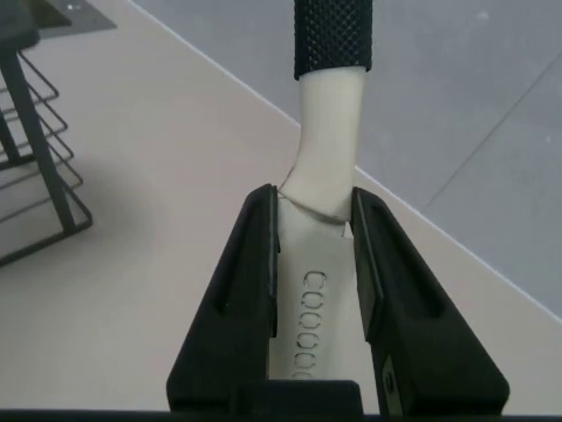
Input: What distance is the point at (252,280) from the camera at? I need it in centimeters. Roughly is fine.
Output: 8 centimeters
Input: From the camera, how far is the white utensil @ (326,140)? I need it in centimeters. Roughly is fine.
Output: 10 centimeters
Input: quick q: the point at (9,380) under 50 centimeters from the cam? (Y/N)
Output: Y
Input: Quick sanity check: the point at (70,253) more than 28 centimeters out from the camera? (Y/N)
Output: Y
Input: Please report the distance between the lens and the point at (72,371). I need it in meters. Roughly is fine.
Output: 0.30 meters
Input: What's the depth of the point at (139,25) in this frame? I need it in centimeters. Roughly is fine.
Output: 69 centimeters
